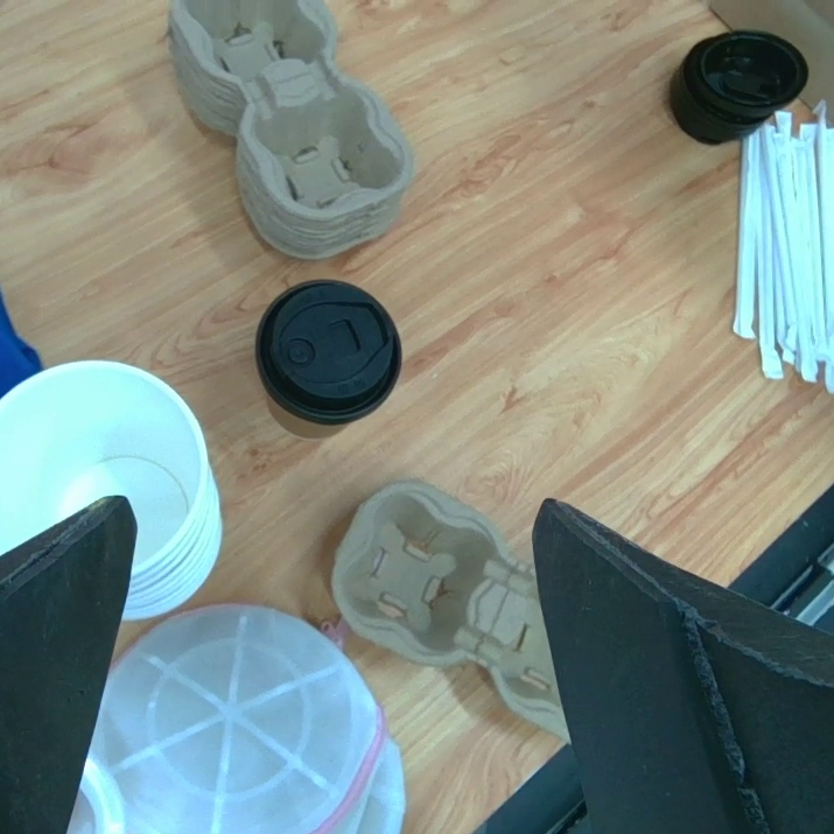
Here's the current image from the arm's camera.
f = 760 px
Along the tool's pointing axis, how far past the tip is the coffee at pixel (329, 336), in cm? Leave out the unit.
24.6

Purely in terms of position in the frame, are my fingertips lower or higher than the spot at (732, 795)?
higher

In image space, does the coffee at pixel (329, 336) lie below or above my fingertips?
above

